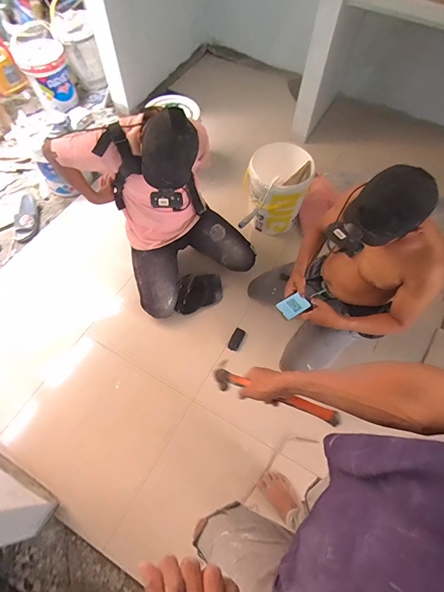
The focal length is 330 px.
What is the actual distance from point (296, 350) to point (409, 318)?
15.54 inches

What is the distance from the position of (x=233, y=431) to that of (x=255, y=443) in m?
0.10

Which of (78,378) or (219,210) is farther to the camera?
(219,210)

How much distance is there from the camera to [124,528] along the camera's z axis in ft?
4.02

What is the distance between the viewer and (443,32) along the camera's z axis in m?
1.38

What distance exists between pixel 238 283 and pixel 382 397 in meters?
1.23

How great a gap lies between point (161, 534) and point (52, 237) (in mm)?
1593

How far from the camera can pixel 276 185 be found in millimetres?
1504

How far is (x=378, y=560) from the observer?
1.146ft

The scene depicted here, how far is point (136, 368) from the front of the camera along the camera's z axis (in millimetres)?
1469

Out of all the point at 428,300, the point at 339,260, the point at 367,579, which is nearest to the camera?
the point at 367,579

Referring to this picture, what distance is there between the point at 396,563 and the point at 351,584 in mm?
69

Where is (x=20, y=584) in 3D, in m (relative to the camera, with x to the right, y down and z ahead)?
(-0.674, 0.964, 1.118)

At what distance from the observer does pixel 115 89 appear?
2080mm

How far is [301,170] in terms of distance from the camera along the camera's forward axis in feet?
5.19

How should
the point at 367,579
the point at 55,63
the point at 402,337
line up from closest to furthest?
the point at 367,579 < the point at 402,337 < the point at 55,63

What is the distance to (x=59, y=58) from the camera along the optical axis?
2.11 m

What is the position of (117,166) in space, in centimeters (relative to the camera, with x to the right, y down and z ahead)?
(-35.0, -43.7, 112.5)

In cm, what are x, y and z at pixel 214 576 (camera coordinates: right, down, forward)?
(-0.7, 26.3, 31.3)

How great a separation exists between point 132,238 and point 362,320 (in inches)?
38.60

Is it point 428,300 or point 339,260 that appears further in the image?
point 339,260

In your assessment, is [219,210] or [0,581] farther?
[219,210]

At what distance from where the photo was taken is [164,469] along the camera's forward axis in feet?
4.40
